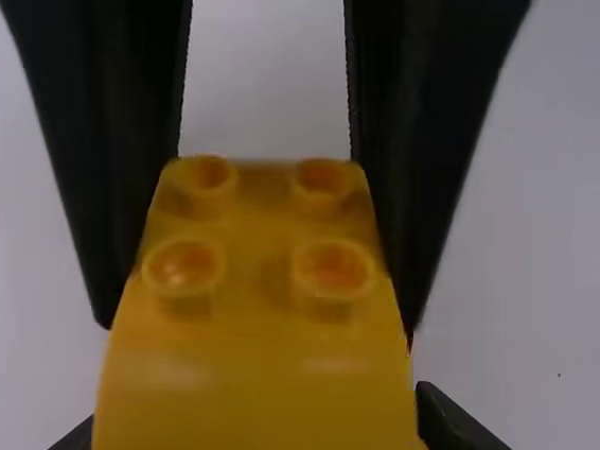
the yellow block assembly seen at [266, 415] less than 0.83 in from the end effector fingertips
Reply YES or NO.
NO
